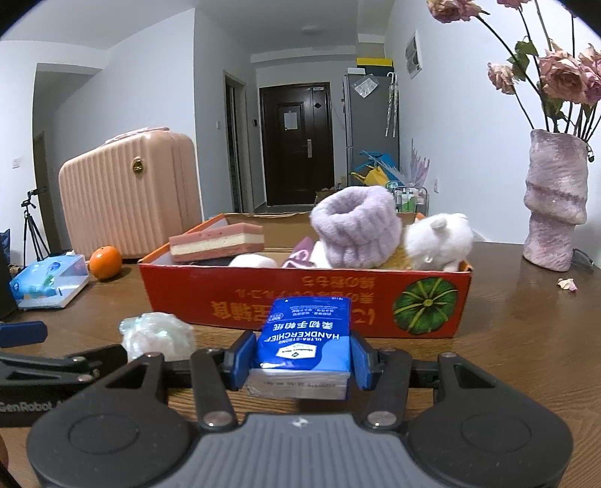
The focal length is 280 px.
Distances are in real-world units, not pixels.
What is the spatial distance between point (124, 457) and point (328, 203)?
0.279 meters

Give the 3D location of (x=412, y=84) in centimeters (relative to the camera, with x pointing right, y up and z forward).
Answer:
(91.2, 153.4, 178.5)

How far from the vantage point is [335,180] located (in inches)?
179.44

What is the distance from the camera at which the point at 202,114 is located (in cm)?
243.4

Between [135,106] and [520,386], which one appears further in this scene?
[135,106]

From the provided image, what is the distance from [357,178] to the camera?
2.648 metres

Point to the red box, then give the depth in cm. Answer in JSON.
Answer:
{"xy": [376, 300], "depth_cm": 23.1}

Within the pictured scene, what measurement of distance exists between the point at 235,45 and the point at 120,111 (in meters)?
1.904

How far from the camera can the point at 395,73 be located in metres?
2.268

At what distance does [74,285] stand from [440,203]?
69.93 inches

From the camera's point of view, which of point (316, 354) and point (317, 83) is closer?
point (316, 354)

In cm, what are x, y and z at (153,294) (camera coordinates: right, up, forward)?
(-16.2, -2.5, 27.5)

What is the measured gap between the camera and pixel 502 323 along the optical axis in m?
0.246

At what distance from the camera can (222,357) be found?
10.0 cm

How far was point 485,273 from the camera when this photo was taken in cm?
35.8

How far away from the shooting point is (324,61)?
3.632 m

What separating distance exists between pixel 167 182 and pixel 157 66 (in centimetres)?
286.8

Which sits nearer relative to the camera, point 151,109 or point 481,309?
point 481,309
